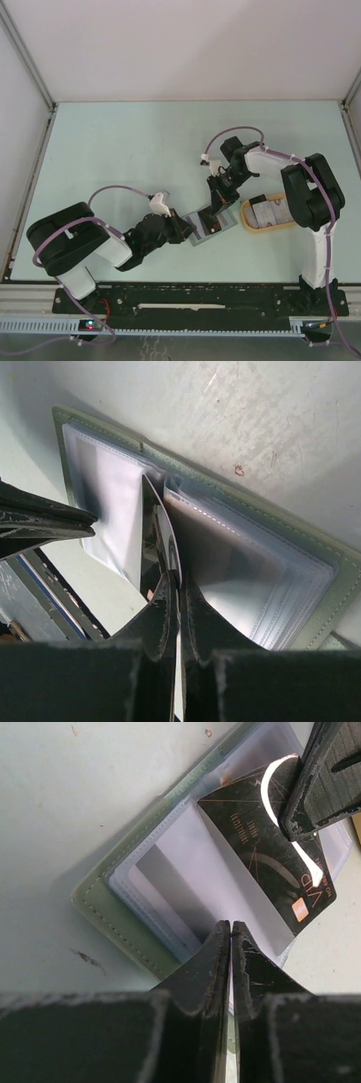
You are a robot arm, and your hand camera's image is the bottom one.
From the wrist camera view, is the card holder seen at [112, 919] on the gripper's left side?
A) No B) Yes
Answer:
B
From the wrist camera view, is the black card seen at [271, 865] on the gripper's left side?
A) Yes B) No
Answer:
B
how far ahead of the gripper tips is the black card seen at [271, 865] along its axis
A) 2.8 inches B) 0.8 inches C) 1.5 inches D) 5.1 inches
Answer:
C
